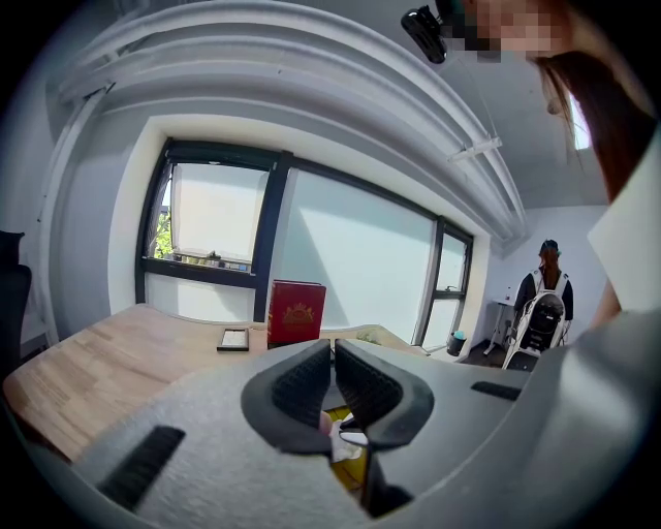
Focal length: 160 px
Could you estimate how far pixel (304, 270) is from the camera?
1.113 m
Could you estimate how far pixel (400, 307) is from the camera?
1.454 m
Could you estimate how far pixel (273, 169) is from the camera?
0.915 m
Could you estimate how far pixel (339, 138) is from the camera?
0.771 m
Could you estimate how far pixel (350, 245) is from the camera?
1.211 m
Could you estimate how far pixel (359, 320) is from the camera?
1.309 m
